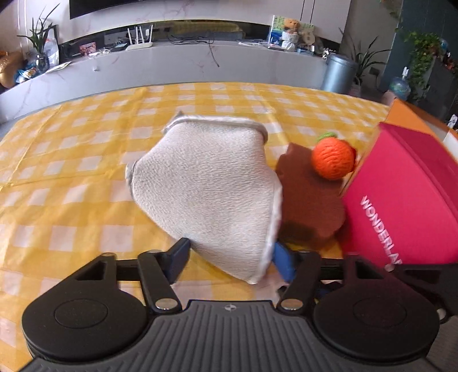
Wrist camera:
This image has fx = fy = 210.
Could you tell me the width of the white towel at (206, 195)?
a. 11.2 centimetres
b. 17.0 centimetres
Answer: a. 11.2 centimetres
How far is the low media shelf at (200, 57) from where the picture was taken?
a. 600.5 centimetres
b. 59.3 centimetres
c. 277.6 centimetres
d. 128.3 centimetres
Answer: d. 128.3 centimetres
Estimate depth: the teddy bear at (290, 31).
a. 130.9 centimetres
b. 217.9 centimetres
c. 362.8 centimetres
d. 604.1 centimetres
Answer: a. 130.9 centimetres
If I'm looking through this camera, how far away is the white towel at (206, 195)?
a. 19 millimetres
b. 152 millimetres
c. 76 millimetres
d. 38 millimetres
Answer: b. 152 millimetres
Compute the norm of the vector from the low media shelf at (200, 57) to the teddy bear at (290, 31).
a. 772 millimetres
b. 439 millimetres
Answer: a. 772 millimetres
